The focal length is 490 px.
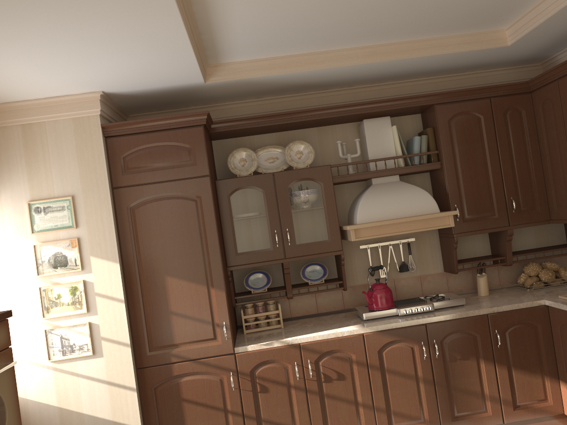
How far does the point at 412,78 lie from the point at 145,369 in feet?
9.05

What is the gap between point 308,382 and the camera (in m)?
3.05

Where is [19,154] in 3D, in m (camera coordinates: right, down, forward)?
(-1.59, -0.35, 2.96)

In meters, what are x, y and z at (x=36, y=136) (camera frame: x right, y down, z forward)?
(-1.49, -0.46, 2.97)

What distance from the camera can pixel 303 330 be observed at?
128 inches

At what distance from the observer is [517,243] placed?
377cm

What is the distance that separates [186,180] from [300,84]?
1.07 metres

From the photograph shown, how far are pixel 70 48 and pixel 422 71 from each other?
7.78ft

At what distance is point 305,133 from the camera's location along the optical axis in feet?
12.1

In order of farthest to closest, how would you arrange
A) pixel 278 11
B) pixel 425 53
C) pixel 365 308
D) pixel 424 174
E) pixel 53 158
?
pixel 424 174 > pixel 365 308 > pixel 425 53 > pixel 53 158 > pixel 278 11

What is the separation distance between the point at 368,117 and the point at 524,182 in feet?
3.91

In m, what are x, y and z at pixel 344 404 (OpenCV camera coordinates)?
(0.38, 1.20, 3.06)

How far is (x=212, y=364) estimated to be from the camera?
9.91 ft

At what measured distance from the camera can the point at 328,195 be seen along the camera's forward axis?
3390 mm

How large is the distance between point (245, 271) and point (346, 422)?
1.25 metres

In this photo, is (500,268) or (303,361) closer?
(303,361)

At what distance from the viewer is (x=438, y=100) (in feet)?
11.3

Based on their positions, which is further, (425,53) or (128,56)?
(425,53)

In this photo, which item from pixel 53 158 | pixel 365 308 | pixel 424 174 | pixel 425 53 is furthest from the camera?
pixel 424 174

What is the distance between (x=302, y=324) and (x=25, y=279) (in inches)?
71.0

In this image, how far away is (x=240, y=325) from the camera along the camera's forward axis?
3.62 m

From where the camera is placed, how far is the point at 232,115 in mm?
3658

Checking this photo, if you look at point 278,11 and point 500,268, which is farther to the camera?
point 500,268
